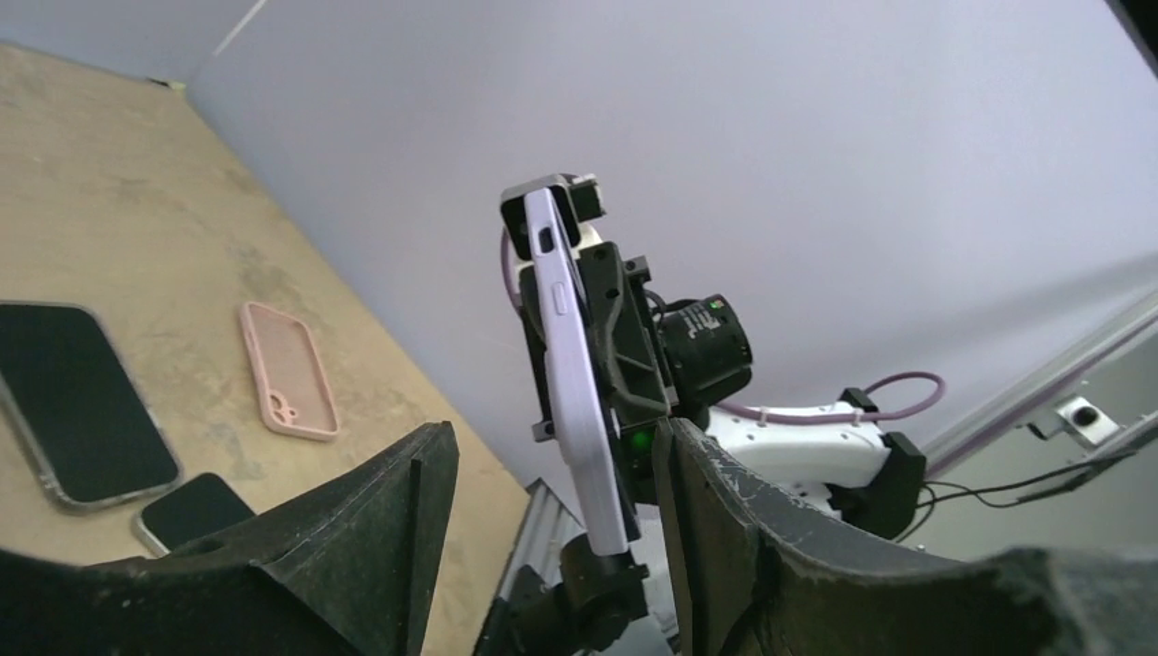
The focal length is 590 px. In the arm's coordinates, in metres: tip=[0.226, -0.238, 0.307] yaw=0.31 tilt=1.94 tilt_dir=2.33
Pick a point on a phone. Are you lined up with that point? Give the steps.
Phone: at (94, 444)
Spot straight below the gripper: below the picture
Gap right in the picture ~ -0.125 m
Gap up in the picture ~ 0.189 m
Picture right, in the arm's axes = (cos(yaw), sin(yaw)) = (cos(0.31), sin(0.31)) = (0.952, 0.305)
Picture up, in the arm's axes = (-sin(yaw), cos(yaw)) = (-0.305, 0.952)
Move = gap right * picture right + gap up * picture up = -0.125 * (0.952, 0.305) + 0.189 * (-0.305, 0.952) = (-0.177, 0.142) m
New position = tip + move = (0.226, -0.238) + (-0.177, 0.142) = (0.049, -0.096) m
Length of the move = sqrt((-0.177)**2 + 0.142**2) = 0.227 m
Lined up (within 0.02 m)? 0.227 >= 0.02, so no
